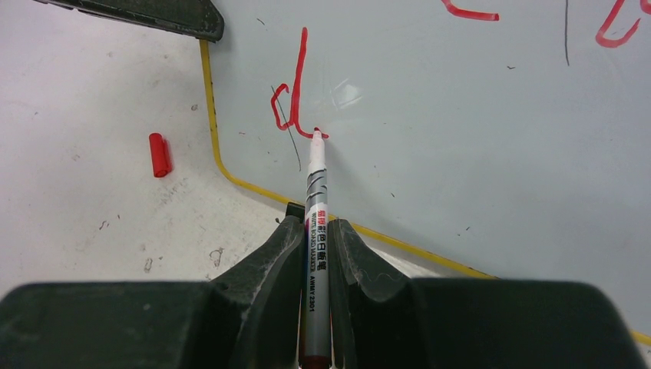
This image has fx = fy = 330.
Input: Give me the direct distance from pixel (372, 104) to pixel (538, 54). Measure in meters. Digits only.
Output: 0.074
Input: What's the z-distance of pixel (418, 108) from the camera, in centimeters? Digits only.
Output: 16.4
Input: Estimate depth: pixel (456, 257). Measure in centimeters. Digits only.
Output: 19.7
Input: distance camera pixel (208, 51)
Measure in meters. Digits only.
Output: 0.200
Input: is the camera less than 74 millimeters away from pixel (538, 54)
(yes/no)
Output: No.
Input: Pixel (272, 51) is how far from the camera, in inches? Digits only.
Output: 7.2
